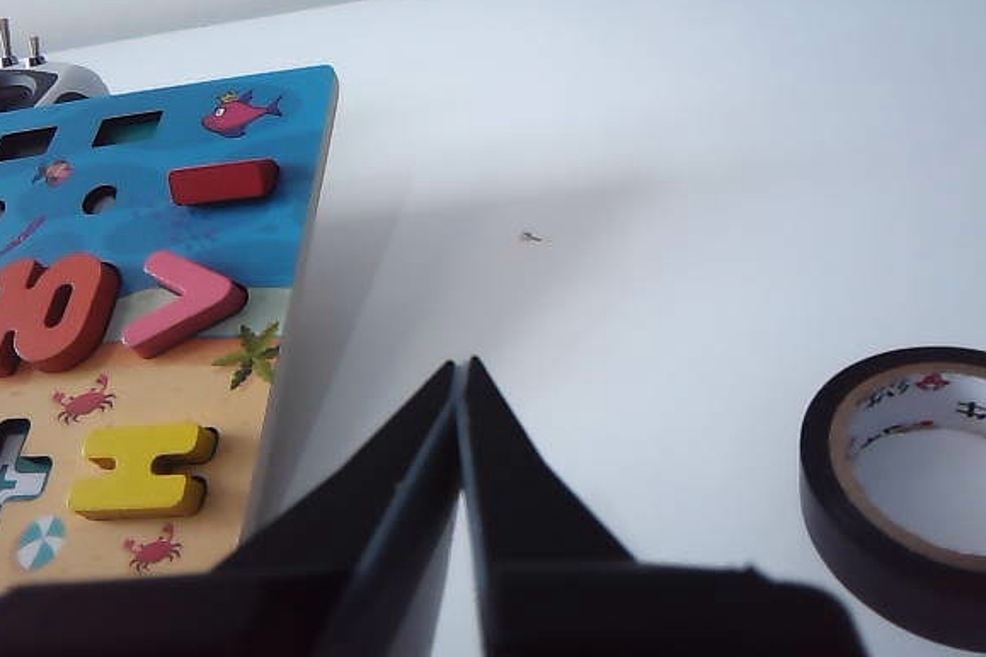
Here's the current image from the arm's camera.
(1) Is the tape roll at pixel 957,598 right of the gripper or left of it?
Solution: Right
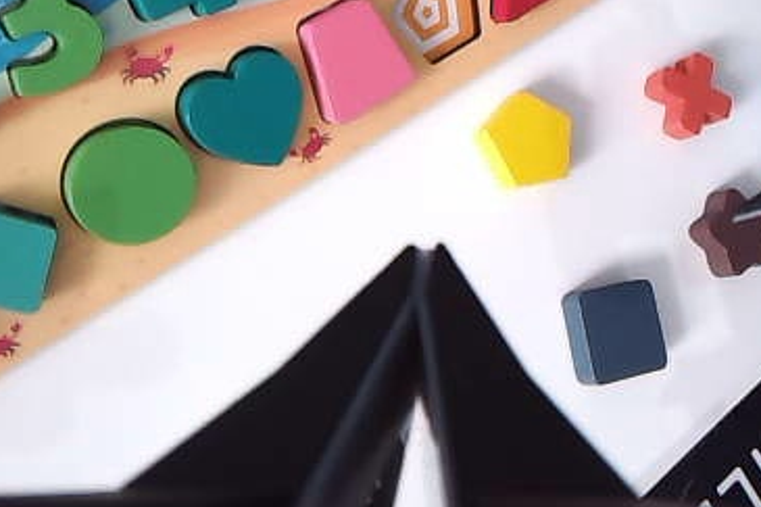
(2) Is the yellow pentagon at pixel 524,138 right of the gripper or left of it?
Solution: Right
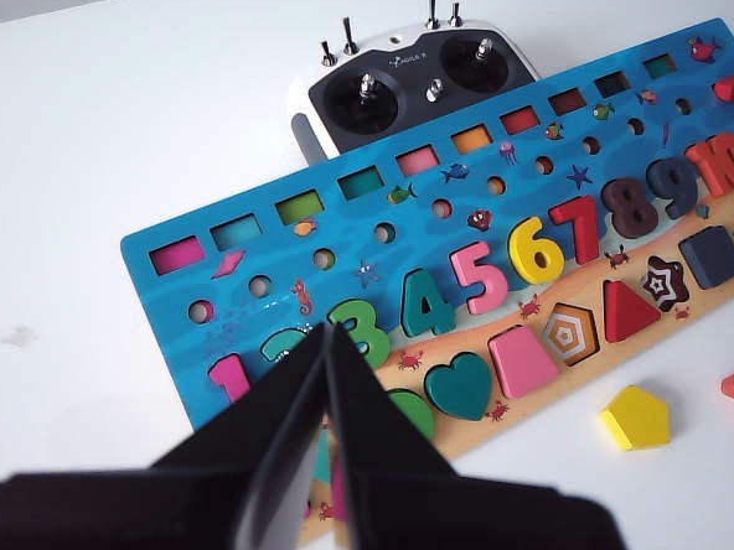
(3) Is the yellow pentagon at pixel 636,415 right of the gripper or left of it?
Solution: Right
